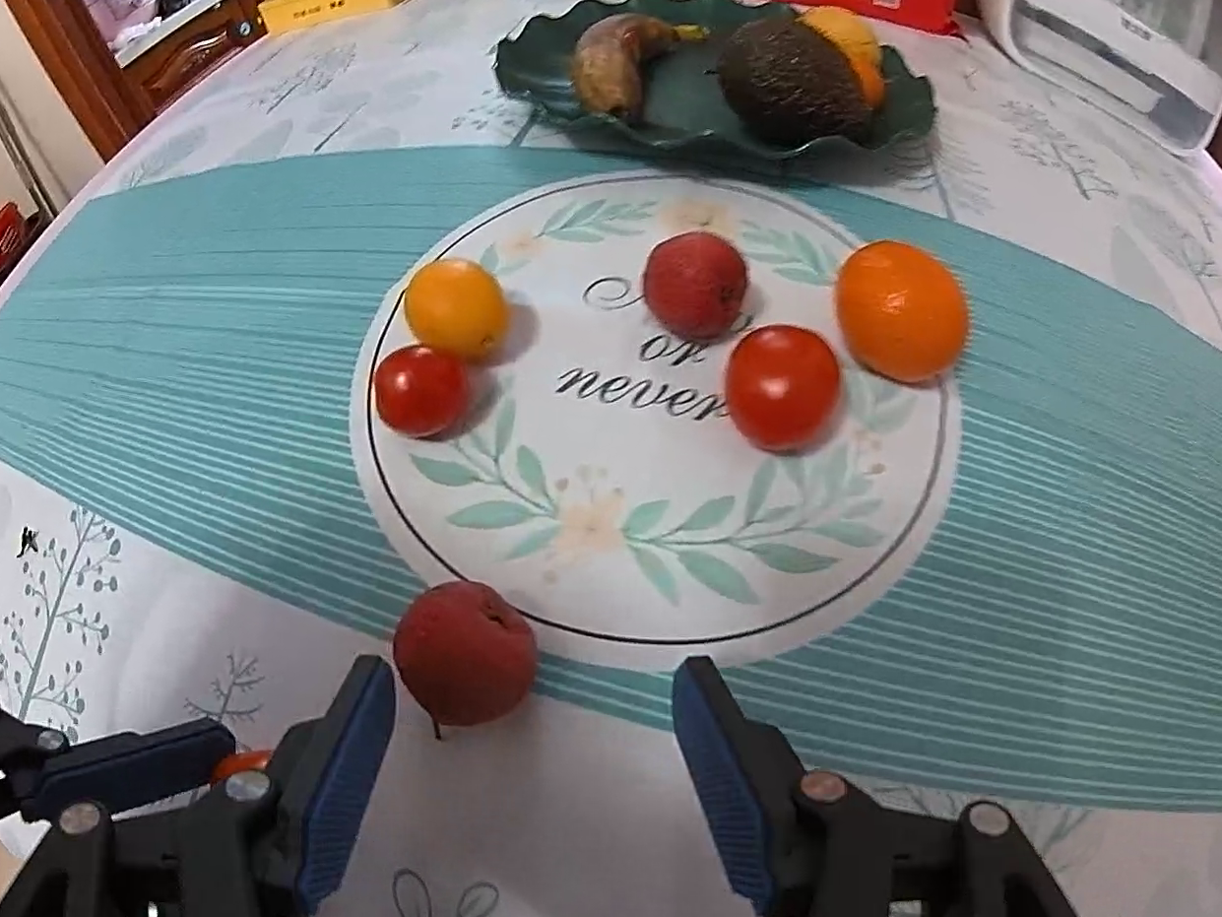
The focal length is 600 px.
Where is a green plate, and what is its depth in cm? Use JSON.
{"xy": [532, 85], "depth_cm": 25.1}
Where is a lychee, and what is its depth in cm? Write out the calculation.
Location: (465, 653)
Edges: (421, 592), (508, 712)
Span in pixels = sqrt((508 - 421)^2 + (712 - 592)^2) = 148 px
Physical span: about 3.3 cm
Distance = focal length * physical span / span in pixels = 600 * 3.3 / 148 = 13.4 cm
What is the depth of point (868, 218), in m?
0.202
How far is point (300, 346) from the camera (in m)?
0.213
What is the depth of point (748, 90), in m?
0.197
